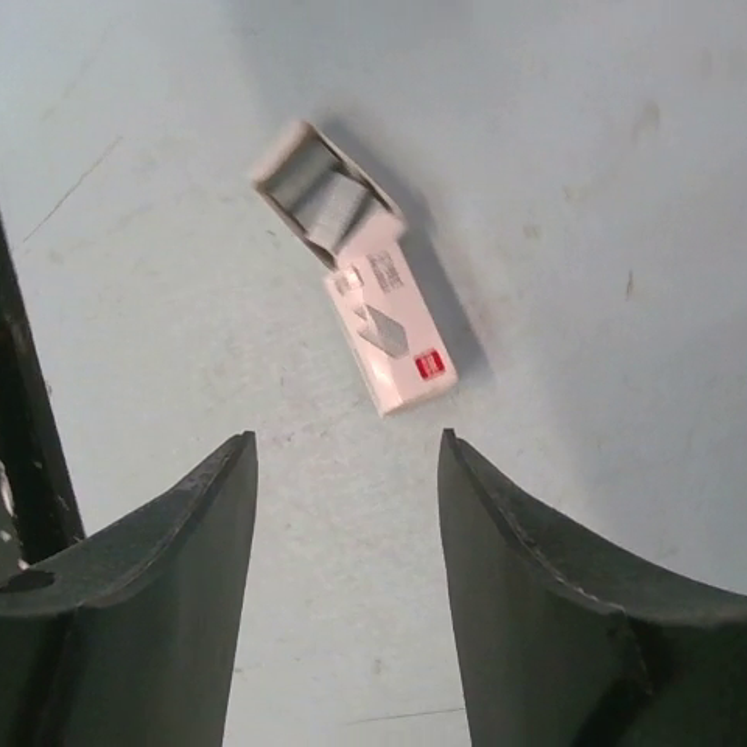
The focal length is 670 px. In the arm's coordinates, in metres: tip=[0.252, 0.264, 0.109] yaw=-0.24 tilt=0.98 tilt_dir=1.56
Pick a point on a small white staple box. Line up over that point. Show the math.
Small white staple box: pixel (330, 203)
Spot straight below the gripper: (435, 432)
Error right in the picture ≈ -0.036 m
Error up in the picture ≈ 0.084 m
Picture right, in the arm's axes = (cos(yaw), sin(yaw)) = (cos(-0.24), sin(-0.24)) = (0.971, -0.238)
Picture up, in the arm's axes = (-sin(yaw), cos(yaw)) = (0.238, 0.971)
Move = error right * picture right + error up * picture up = -0.036 * (0.971, -0.238) + 0.084 * (0.238, 0.971) = (-0.015, 0.090) m
New position = tip + move = (0.252, 0.264) + (-0.015, 0.090) = (0.237, 0.354) m
Length of the move = sqrt((-0.015)^2 + 0.090^2) = 0.091 m
Lined up already (within 0.02 m)? 0.091 >= 0.02, so no
